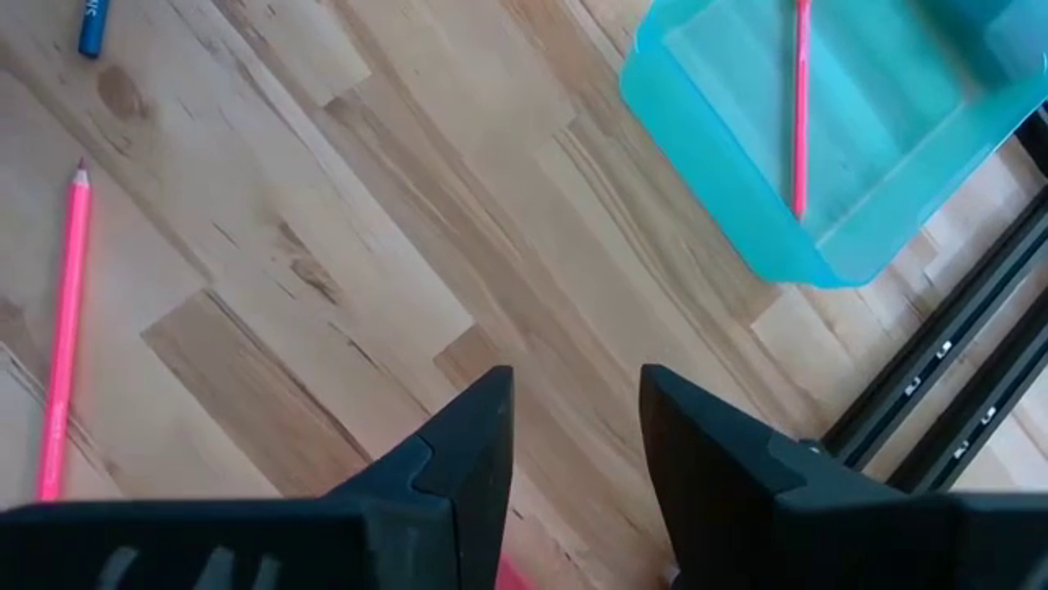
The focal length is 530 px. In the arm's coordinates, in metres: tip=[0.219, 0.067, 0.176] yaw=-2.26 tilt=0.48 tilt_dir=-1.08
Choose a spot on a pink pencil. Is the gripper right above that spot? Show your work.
Pink pencil: pixel (801, 115)
Where the gripper would land: (487, 356)
Error right in the picture ≈ 0.212 m
Error up in the picture ≈ 0.162 m
Picture right, in the arm's axes = (cos(yaw), sin(yaw)) = (cos(-2.26), sin(-2.26)) = (-0.636, -0.772)
Picture up, in the arm's axes = (-sin(yaw), cos(yaw)) = (0.772, -0.636)
Move = error right × picture right + error up × picture up = 0.212 × (-0.636, -0.772) + 0.162 × (0.772, -0.636) = (-0.010, -0.267) m
Target = tip + move = (0.219, 0.067) + (-0.010, -0.267) = (0.209, -0.200) m
Distance to move = √((-0.010)² + (-0.267)²) = 0.267 m
Lined up (within 0.02 m)? 0.267 ≥ 0.02, so no
